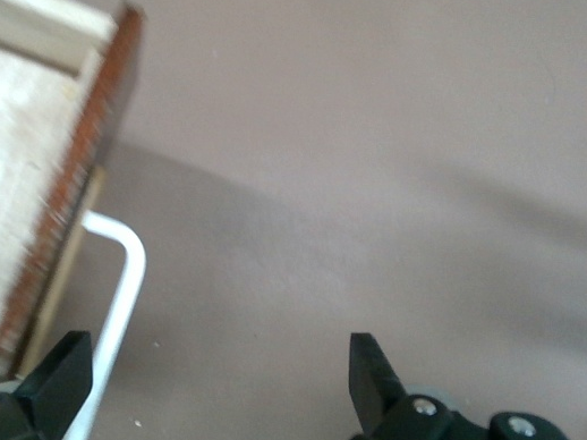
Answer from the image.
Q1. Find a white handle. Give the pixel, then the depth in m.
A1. (120, 286), 0.33 m

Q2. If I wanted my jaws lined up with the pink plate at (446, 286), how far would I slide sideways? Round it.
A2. Can't see any pink plate

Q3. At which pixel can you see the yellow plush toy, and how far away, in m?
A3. Yellow plush toy not visible

